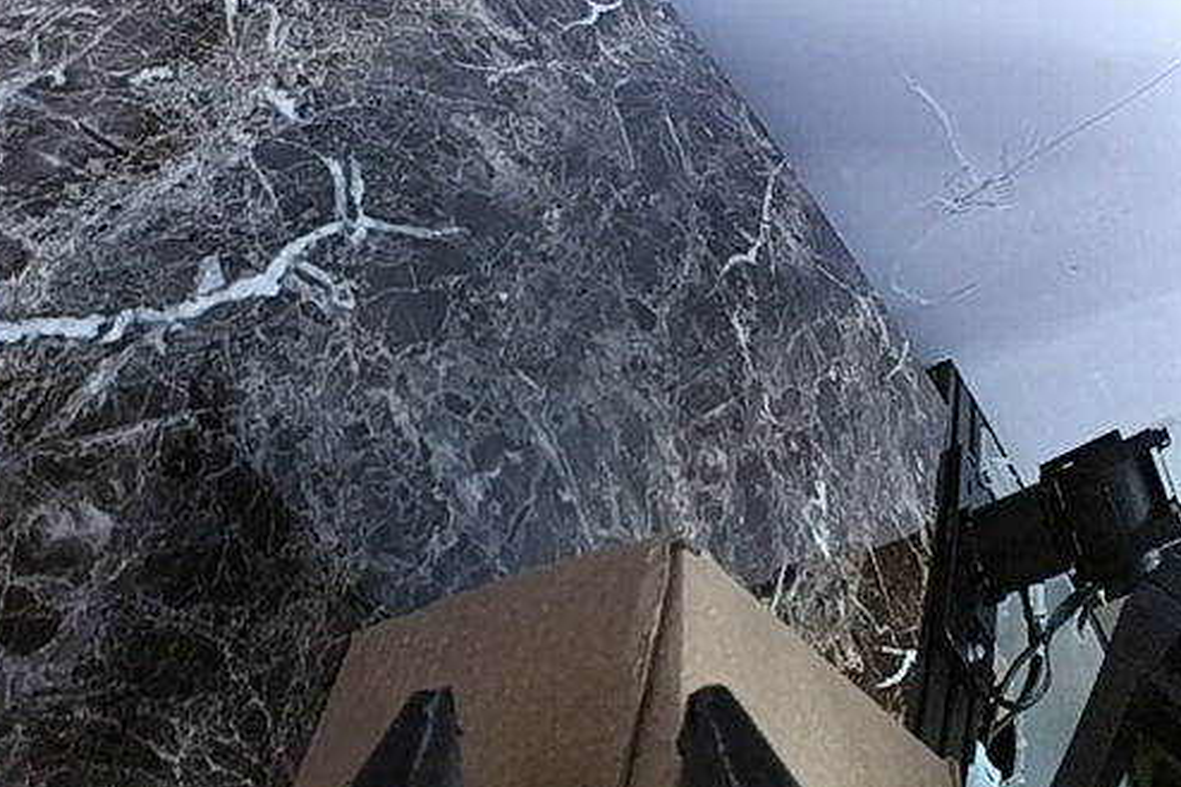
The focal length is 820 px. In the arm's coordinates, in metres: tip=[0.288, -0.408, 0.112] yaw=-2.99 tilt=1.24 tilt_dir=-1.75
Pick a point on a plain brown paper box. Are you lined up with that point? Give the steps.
Plain brown paper box: pixel (574, 659)
Where the gripper would land if it went straight down: (254, 760)
Offset right in the image ≈ 0.013 m
Offset up in the image ≈ 0.014 m
Image right, in the arm's axes = (cos(yaw), sin(yaw)) = (cos(-2.99), sin(-2.99)) = (-0.989, -0.151)
Image up, in the arm's axes = (-sin(yaw), cos(yaw)) = (0.151, -0.989)
Move = offset right · image right + offset up · image up = 0.013 · (-0.989, -0.151) + 0.014 · (0.151, -0.989) = (-0.011, -0.016) m
Target = tip + move = (0.288, -0.408) + (-0.011, -0.016) = (0.277, -0.424) m
Length of the move = √((-0.011)² + (-0.016)²) = 0.019 m
Lined up (within 0.02 m)? 0.019 < 0.02, so yes
